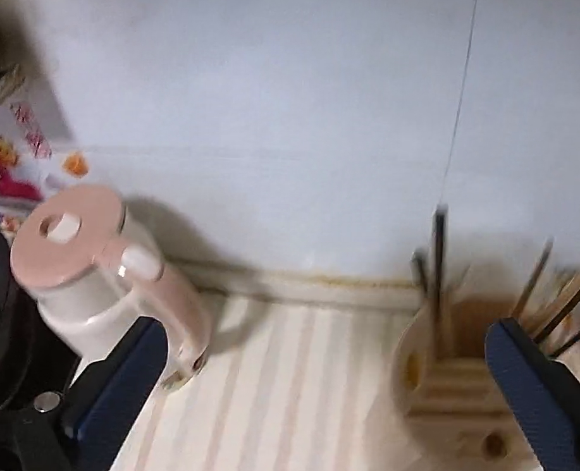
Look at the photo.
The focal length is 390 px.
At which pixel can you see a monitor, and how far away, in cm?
Monitor not visible.
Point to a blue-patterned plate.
Not in the image.
